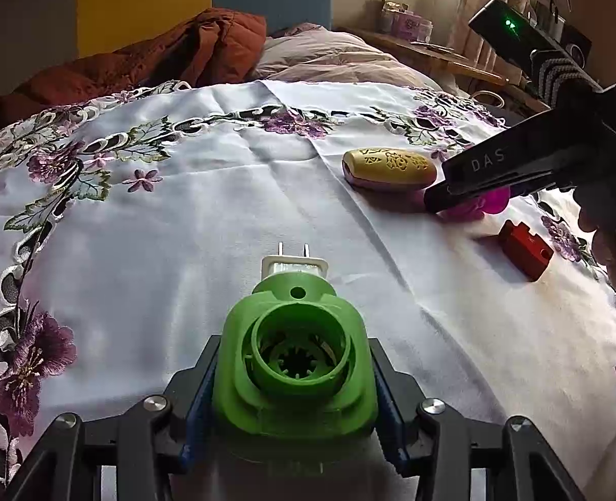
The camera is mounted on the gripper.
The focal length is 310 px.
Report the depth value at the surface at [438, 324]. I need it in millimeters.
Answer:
Approximately 142 mm.
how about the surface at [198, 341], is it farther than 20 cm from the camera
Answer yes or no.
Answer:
No.
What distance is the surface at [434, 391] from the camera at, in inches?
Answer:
Approximately 4.6 in.
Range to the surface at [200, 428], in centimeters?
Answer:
Approximately 7.0 cm.
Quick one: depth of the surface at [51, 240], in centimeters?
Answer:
Approximately 13.9 cm.
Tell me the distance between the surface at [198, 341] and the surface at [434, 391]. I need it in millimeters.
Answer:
Approximately 101 mm.
